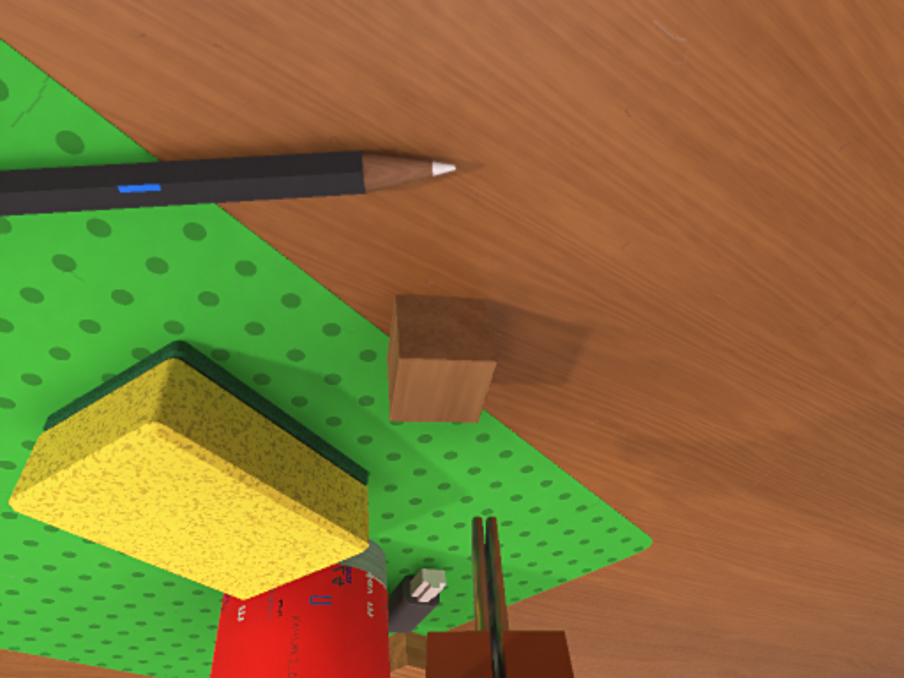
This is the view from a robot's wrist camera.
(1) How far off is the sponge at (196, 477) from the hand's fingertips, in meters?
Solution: 0.079 meters away.
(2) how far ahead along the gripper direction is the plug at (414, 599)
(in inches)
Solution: 2.7 inches forward.
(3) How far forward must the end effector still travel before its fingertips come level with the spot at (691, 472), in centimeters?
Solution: Roughly 7.0 centimeters.
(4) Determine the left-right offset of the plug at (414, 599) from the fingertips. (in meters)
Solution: For the plug at (414, 599): 0.026 meters to the left.
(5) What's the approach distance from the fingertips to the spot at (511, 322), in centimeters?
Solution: About 3.1 centimeters.
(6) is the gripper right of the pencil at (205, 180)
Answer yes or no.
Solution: Yes.
